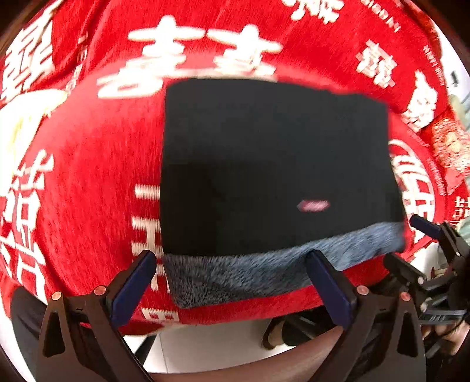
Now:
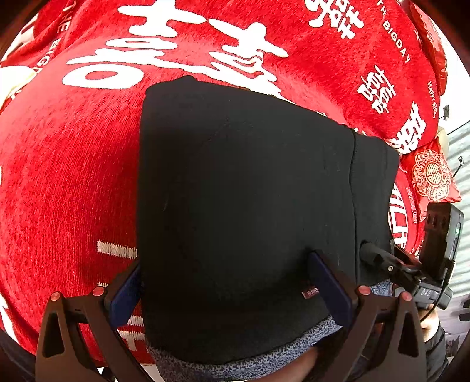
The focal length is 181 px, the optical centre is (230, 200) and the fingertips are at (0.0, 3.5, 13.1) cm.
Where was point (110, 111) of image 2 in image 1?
[138, 114]
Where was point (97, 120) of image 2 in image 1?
[128, 122]
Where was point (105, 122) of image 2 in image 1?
[135, 123]
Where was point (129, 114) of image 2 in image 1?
[154, 114]
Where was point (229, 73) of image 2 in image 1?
[232, 72]
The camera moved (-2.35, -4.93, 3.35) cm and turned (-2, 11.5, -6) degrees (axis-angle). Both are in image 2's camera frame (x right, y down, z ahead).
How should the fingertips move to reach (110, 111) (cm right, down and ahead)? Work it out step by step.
Match in image 1: (138, 114)
Lens distortion: too large to triangulate
Estimated depth ≈ 12.0 cm
Right of the camera ≈ -10.8 cm
Down from the camera ≈ -8.0 cm
From the fingertips = (right, down, depth) − fingertips = (-10.8, -8.0, 12.0) − (0.0, 3.5, 13.1) = (-10.8, -11.5, -1.1) cm
Between the fingers? no
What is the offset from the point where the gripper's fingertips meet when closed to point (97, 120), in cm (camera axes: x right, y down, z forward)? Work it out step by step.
Match in image 1: (128, 122)
Lens distortion: too large to triangulate
Estimated depth ≈ 11.3 cm
Right of the camera ≈ -11.5 cm
Down from the camera ≈ -7.0 cm
From the fingertips = (right, down, depth) − fingertips = (-11.5, -7.0, 11.3) − (0.0, 3.5, 13.1) = (-11.5, -10.5, -1.8) cm
Between the fingers? no
